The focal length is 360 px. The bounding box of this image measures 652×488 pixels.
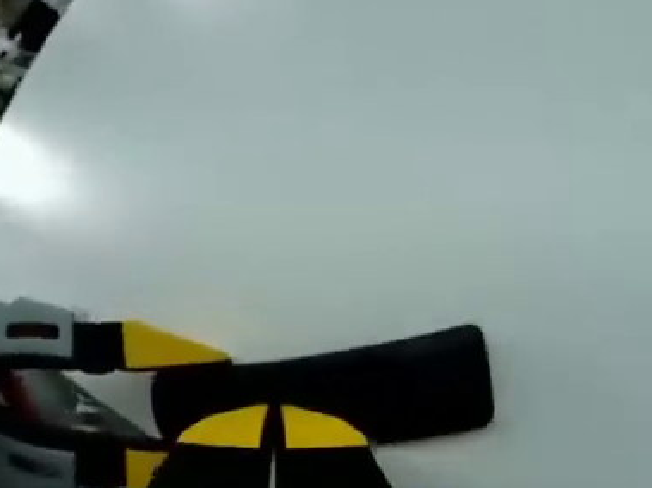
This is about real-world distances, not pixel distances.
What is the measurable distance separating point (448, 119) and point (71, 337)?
7.39 inches

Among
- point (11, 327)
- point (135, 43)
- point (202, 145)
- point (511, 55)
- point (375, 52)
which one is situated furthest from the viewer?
point (135, 43)

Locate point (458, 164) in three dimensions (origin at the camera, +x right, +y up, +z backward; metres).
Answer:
(0.058, 0.034, -0.148)

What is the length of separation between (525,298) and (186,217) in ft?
0.588

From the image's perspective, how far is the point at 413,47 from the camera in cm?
17.3

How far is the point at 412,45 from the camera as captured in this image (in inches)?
6.81

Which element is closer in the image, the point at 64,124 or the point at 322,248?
the point at 322,248

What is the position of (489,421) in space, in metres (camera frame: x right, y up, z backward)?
(0.058, -0.060, -0.105)

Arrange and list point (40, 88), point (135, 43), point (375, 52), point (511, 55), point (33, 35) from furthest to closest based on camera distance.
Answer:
point (33, 35)
point (40, 88)
point (135, 43)
point (375, 52)
point (511, 55)

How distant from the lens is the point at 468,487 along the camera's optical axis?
4.27 inches

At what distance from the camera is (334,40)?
19.6cm

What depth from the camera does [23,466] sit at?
86mm

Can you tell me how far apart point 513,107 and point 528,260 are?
0.070 m

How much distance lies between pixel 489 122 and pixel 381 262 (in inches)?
3.15

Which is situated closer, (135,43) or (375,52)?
(375,52)

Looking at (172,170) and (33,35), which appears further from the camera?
(33,35)

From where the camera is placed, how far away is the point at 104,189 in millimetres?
249

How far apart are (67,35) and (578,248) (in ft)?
2.794

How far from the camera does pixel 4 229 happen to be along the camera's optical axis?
13.68 inches

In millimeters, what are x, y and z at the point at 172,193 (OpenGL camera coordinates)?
(-95, 32, -211)

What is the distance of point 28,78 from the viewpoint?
1.855 ft

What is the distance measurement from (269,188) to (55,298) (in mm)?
215

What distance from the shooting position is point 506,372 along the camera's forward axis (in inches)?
4.64
